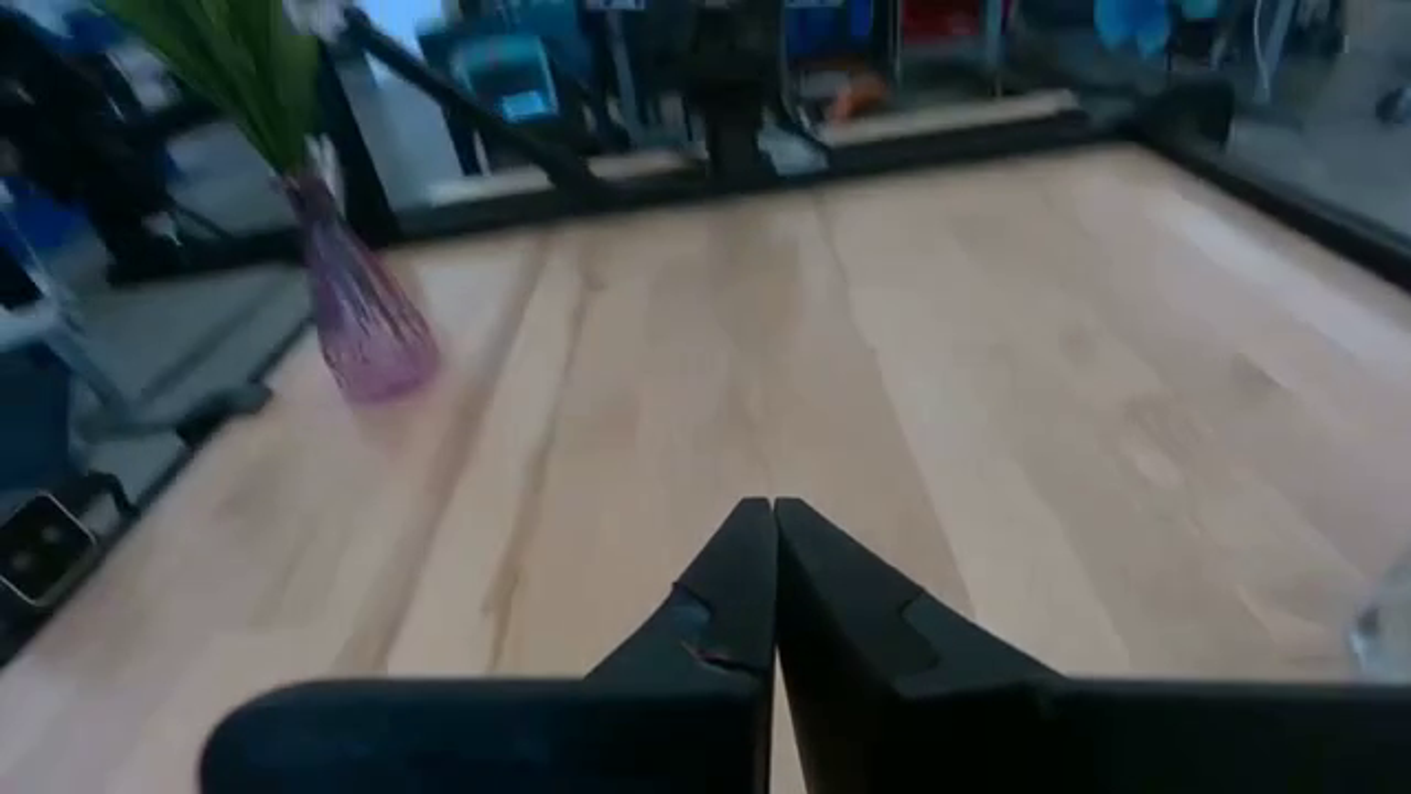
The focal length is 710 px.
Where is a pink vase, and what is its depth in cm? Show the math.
Location: (375, 331)
Edges: (294, 177), (402, 394)
Apparent span = sqrt((402 - 294)**2 + (394 - 177)**2) = 242 px
Physical span ~ 14.2 cm
Depth = focal length * physical span / apparent span = 710 * 14.2 / 242 = 41.7 cm
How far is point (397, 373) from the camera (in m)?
0.460
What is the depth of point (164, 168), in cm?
68.8
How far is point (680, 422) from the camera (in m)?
0.400
